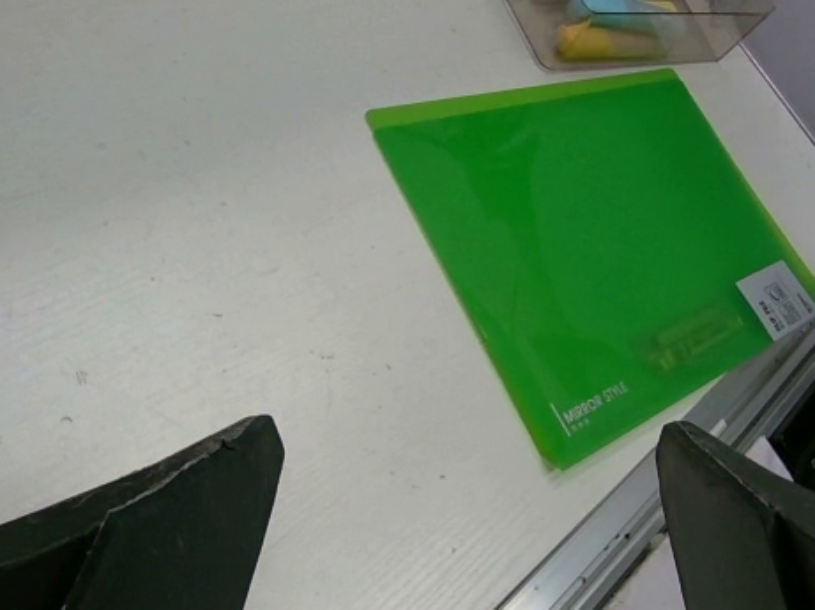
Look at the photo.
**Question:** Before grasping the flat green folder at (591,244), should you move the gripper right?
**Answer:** Yes

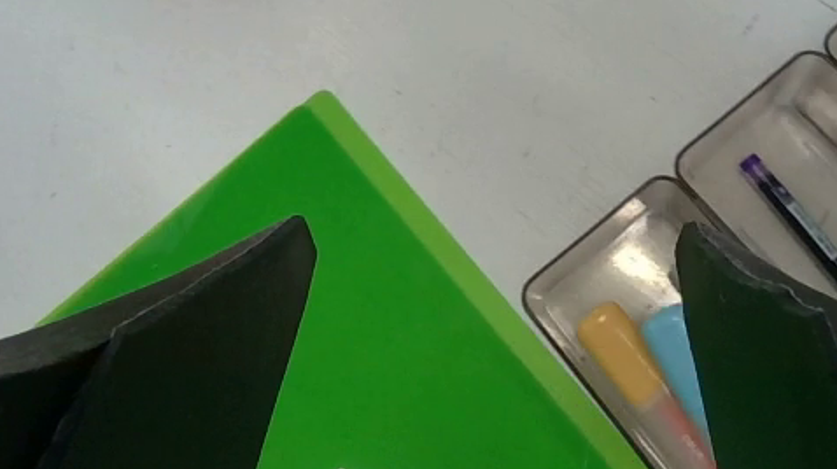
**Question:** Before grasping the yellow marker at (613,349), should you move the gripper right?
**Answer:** Yes

